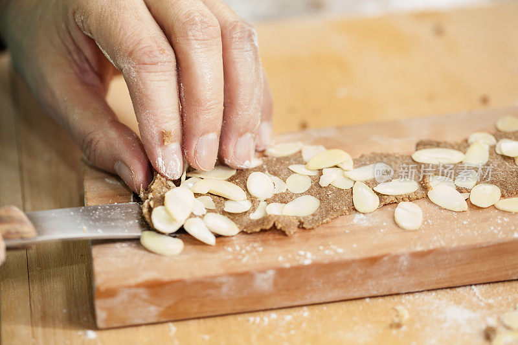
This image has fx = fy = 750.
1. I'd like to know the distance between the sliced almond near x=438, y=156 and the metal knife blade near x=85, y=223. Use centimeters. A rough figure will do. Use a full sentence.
The sliced almond near x=438, y=156 and the metal knife blade near x=85, y=223 sit about 15 cm from each other.
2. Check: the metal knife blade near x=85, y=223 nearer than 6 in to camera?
no
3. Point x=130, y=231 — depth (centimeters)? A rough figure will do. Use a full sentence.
The z-distance from the camera to point x=130, y=231 is 28 cm.
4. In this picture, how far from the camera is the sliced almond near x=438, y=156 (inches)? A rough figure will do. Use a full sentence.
The distance between the lens and the sliced almond near x=438, y=156 is 12 in.
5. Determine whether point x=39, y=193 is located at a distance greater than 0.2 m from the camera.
yes
